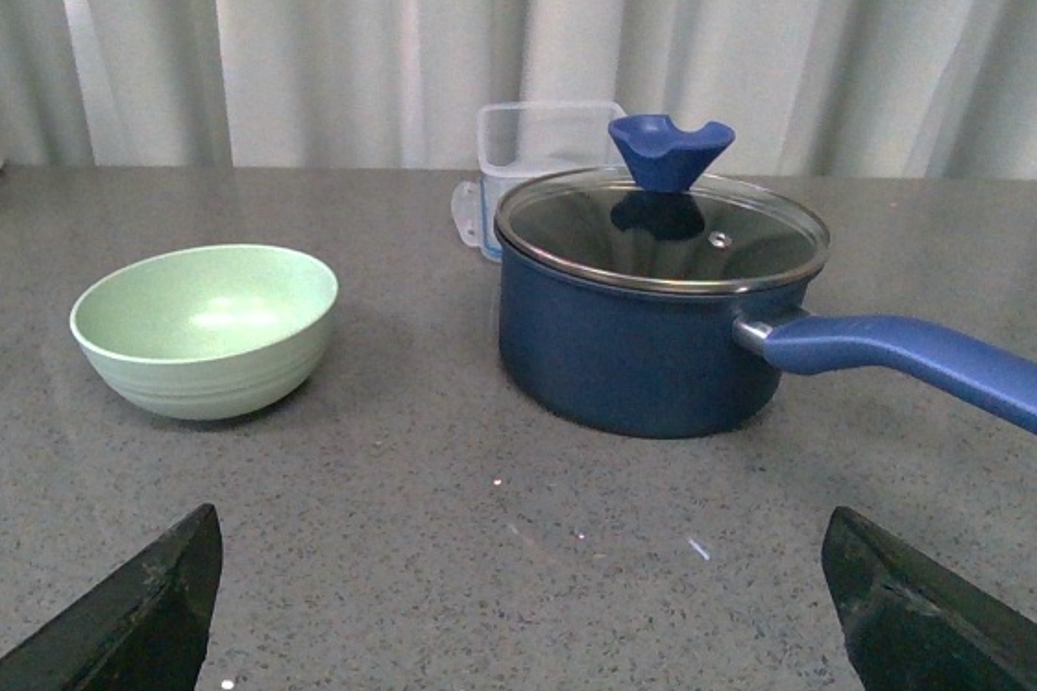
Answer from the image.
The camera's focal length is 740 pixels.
Prompt: To grasp the green bowl, what opening width is needed in mm?
Response: 120 mm

Prompt: How far into the scene is the green bowl, counting from the camera in mm?
Response: 428 mm

